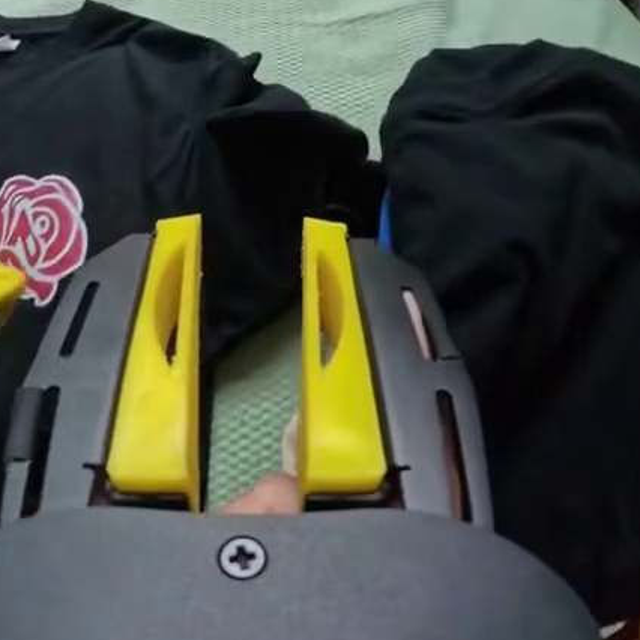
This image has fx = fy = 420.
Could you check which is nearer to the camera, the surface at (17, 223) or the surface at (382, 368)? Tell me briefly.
Looks like the surface at (382, 368).
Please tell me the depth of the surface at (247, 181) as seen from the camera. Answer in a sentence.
It's 20.6 cm away.
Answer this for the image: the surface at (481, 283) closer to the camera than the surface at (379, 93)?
Yes.
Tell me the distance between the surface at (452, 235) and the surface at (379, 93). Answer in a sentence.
It's about 21.9 cm.
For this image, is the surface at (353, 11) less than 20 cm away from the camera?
No.
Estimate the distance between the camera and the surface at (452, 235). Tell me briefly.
Somewhere near 13.3 cm.
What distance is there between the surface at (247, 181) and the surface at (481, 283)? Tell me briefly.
Around 13.4 cm, point to point.
